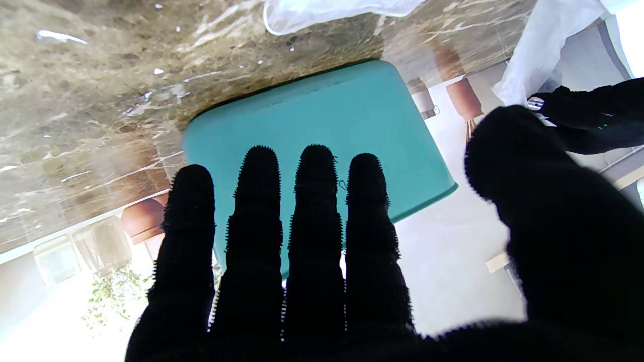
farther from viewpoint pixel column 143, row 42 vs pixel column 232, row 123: Pixel column 232, row 123.
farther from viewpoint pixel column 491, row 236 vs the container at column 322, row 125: Pixel column 491, row 236.
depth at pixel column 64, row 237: 496 mm.
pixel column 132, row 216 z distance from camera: 534 mm.
